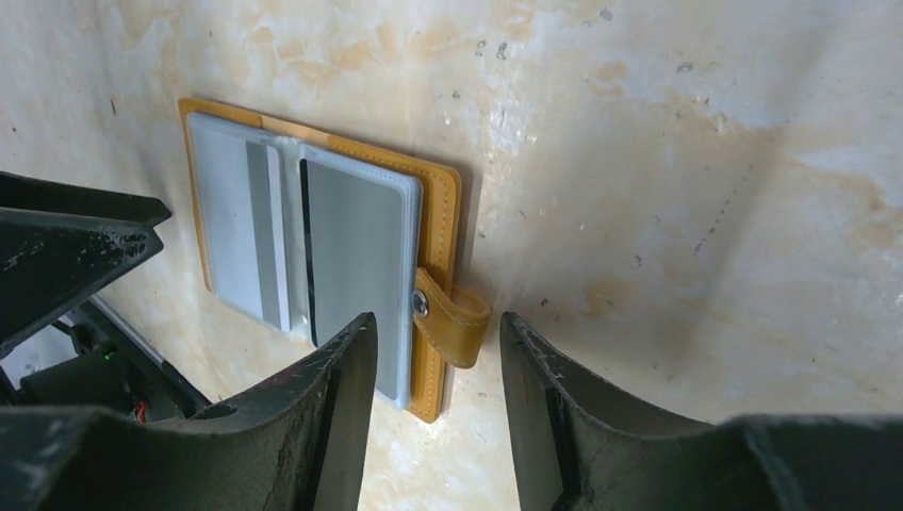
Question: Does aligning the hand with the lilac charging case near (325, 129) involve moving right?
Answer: not in view

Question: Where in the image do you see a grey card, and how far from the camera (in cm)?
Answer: (358, 244), 17 cm

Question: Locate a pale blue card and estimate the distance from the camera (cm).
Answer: (225, 214), 21 cm

